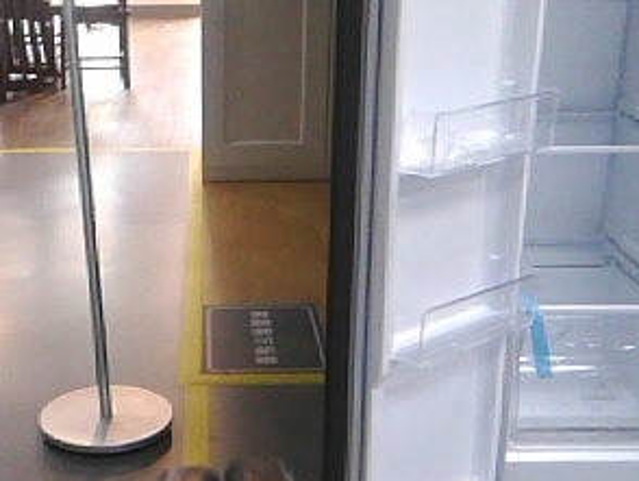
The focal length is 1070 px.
<question>Would the spot at pixel (127,392) be farther from the viewpoint than the spot at pixel (251,314)? True or false?</question>
<answer>False</answer>
<question>Would the spot at pixel (407,173) be farther from the viewpoint than the spot at pixel (61,342)? True or false?</question>
<answer>False</answer>
<question>Give the depth of the spot at pixel (518,279) relative to the camera. Answer in a sentence.</question>
<answer>It's roughly 5.6 feet from the lens.</answer>
